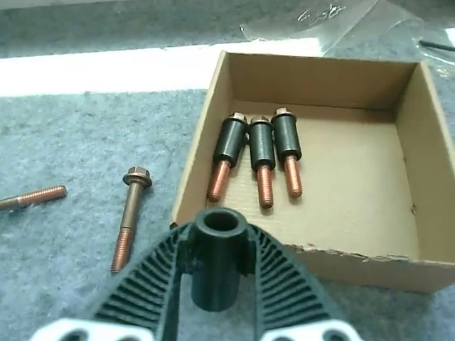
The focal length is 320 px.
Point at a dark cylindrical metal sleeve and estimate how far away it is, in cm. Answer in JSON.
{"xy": [225, 244], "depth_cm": 10.4}
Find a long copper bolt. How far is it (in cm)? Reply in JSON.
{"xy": [220, 177], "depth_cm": 23.1}
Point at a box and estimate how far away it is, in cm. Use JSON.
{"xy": [372, 220], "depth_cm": 21.7}
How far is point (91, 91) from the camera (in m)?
0.310
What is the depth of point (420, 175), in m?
0.217
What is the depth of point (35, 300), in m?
0.196
